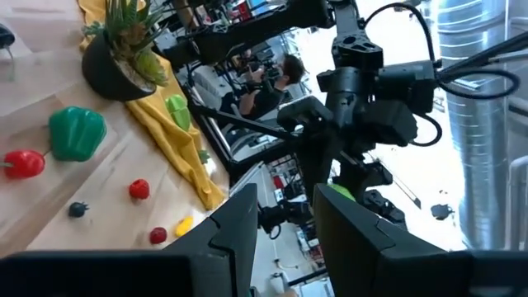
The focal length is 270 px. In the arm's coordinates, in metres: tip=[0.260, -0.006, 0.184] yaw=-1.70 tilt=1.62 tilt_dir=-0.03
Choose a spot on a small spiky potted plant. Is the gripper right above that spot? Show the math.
Small spiky potted plant: at (124, 71)
Where the gripper would land: below the picture
Gap right in the picture: about -0.143 m
Gap up in the picture: about 0.261 m
Picture right, in the arm's axes = (cos(yaw), sin(yaw)) = (cos(-1.70), sin(-1.70)) = (-0.129, -0.992)
Picture up, in the arm's axes = (-sin(yaw), cos(yaw)) = (0.992, -0.129)
Move = gap right * picture right + gap up * picture up = -0.143 * (-0.129, -0.992) + 0.261 * (0.992, -0.129) = (0.277, 0.108) m
Target = tip + move = (0.260, -0.006) + (0.277, 0.108) = (0.537, 0.102) m
Distance to move = sqrt(0.277^2 + 0.108^2) = 0.297 m
Lined up (within 0.02 m)? 0.297 >= 0.02, so no
